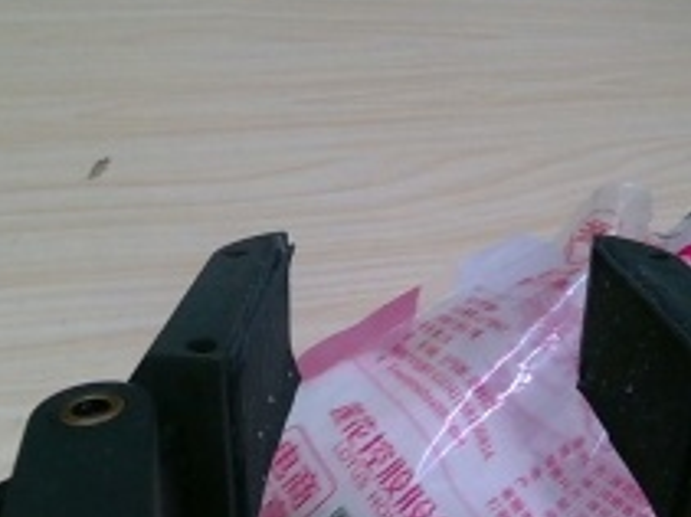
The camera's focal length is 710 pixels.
Where in the image can you see a pink plastic bag?
(469, 472)
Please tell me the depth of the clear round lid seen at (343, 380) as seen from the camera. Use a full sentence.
I don't see a clear round lid.
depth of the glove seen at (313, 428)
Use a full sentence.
I can't tell, because I don't see any glove.
What's the camera depth reading for the spot at (44, 374)? Use a full sentence.
In camera coordinates, the spot at (44, 374) has a depth of 9.0 inches.
